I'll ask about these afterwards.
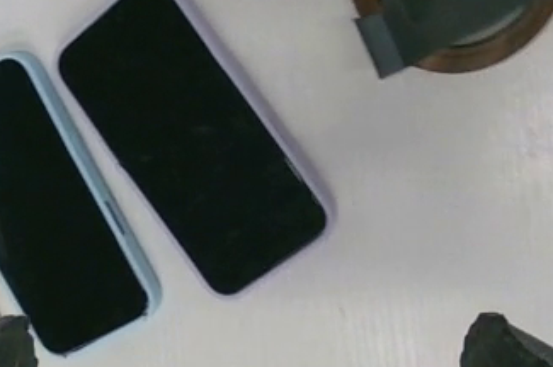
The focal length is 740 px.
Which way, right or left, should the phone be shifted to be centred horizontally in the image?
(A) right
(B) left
A
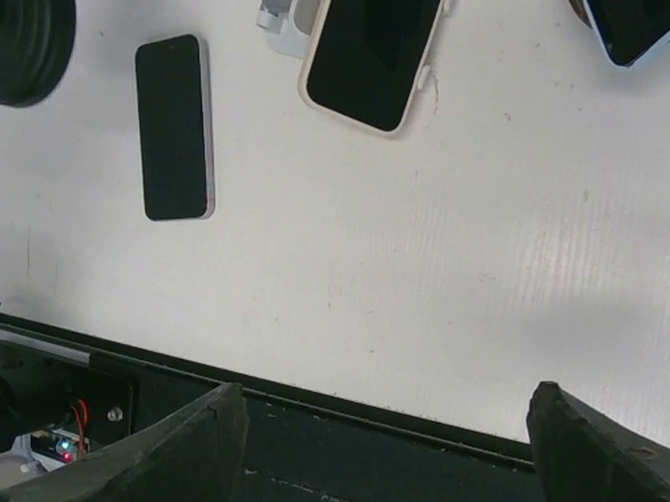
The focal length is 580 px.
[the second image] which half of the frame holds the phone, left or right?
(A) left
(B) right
A
